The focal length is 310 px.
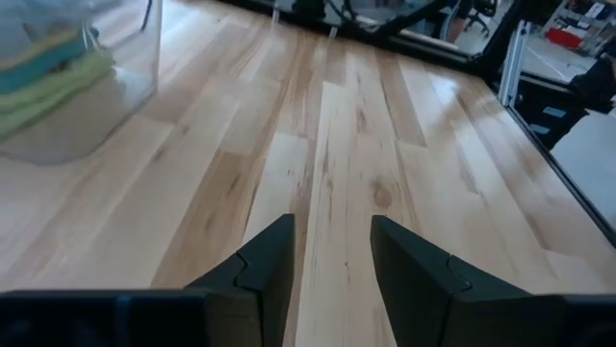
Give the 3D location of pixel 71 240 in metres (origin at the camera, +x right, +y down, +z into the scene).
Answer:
(-0.144, 0.039, 0.186)

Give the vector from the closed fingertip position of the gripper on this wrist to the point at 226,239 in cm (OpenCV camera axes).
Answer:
(-6.7, 2.4, 10.4)

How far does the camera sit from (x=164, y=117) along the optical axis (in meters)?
0.293

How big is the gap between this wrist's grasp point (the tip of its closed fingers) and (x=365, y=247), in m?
0.137

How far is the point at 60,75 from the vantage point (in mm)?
258

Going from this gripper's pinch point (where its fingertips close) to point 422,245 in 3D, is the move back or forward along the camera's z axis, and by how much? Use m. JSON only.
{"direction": "back", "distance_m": 0.030}

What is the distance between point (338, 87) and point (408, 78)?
6.24 inches

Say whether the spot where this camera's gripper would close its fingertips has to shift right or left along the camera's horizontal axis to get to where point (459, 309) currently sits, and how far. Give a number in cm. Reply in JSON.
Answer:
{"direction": "right", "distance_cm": 1.7}

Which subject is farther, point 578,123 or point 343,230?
point 578,123

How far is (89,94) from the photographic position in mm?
285

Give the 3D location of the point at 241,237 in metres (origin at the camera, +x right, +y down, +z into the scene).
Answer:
(-0.048, 0.043, 0.218)

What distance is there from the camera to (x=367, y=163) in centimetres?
31.7

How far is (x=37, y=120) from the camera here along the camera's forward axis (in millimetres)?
246

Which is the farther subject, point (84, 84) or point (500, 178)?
point (500, 178)

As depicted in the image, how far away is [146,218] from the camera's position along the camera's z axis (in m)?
0.210

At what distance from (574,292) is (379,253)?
26.9cm

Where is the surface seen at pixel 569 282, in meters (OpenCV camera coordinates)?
(0.221, 0.091, 0.263)

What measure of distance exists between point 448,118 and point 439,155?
0.363 ft

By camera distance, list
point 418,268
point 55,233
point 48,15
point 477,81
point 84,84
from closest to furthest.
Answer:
point 418,268 → point 55,233 → point 48,15 → point 84,84 → point 477,81

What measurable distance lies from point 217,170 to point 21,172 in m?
0.130

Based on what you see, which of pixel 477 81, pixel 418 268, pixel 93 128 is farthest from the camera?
pixel 477 81

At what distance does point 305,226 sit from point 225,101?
0.579 feet

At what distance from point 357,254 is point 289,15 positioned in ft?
1.580

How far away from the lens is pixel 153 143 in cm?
26.4

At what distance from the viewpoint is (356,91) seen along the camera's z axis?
1.420 ft

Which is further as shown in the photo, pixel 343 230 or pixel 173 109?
pixel 173 109

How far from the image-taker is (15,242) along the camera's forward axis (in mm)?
178
